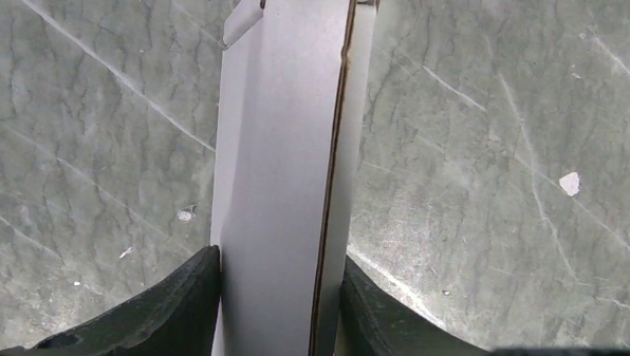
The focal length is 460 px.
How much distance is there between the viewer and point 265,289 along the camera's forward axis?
11.7 centimetres

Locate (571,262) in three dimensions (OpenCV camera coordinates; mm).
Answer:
(112, 37, 202)

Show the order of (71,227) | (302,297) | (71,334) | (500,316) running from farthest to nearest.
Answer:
(500,316)
(71,227)
(302,297)
(71,334)

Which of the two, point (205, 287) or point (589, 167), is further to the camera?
point (589, 167)

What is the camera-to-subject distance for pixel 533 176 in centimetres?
19.5

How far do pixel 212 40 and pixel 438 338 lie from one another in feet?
0.453

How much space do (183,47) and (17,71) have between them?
6.3 centimetres

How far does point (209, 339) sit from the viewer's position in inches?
4.87

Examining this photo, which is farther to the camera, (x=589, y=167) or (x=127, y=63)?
(x=589, y=167)

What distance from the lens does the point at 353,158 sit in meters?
0.105

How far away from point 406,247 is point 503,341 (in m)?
0.065

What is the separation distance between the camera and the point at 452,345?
0.075 m

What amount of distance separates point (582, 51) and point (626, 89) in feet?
0.082

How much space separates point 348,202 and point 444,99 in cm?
9.8

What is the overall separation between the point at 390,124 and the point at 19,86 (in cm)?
14.3

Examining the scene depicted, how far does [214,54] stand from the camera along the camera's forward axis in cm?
17.5

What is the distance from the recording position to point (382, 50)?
18.1cm

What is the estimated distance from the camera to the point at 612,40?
19.0cm

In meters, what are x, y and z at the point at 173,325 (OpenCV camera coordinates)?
(-0.028, 0.029, 0.088)

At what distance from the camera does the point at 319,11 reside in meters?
0.100

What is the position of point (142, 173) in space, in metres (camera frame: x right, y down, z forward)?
(-0.068, -0.002, 0.178)

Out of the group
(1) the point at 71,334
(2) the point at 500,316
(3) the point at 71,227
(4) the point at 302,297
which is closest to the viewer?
(1) the point at 71,334

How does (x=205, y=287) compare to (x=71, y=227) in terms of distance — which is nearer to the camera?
(x=205, y=287)
